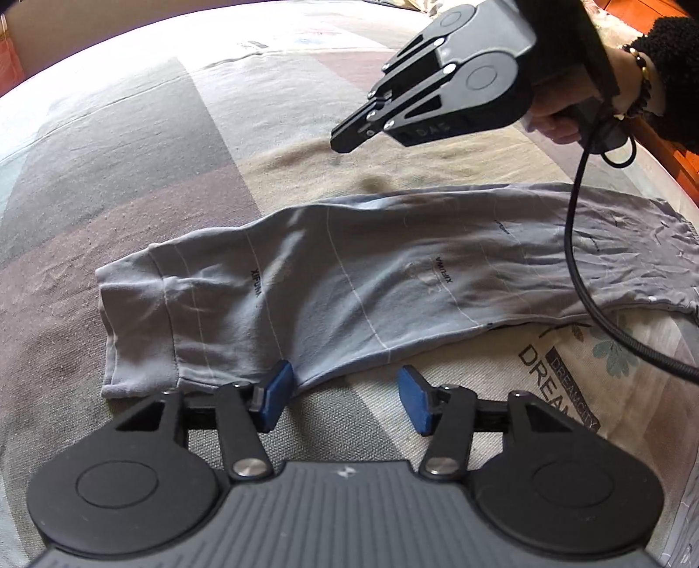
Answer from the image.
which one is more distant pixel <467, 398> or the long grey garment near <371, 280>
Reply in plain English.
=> As for pixel <467, 398> and the long grey garment near <371, 280>, the farther away is the long grey garment near <371, 280>.
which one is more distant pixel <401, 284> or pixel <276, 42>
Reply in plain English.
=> As for pixel <401, 284> and pixel <276, 42>, the farther away is pixel <276, 42>.
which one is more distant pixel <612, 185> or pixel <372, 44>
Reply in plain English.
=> As for pixel <612, 185> and pixel <372, 44>, the farther away is pixel <372, 44>.
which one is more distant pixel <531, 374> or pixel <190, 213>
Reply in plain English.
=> As for pixel <531, 374> and pixel <190, 213>, the farther away is pixel <190, 213>.
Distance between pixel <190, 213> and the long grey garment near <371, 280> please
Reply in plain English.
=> Going straight from pixel <190, 213> to the long grey garment near <371, 280> covers 136 millimetres.
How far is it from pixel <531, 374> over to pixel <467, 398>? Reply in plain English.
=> Measured in 3D, the distance from pixel <531, 374> to pixel <467, 398> is 121 millimetres.
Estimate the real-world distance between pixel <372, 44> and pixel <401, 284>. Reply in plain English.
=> The distance of pixel <372, 44> from pixel <401, 284> is about 521 millimetres.
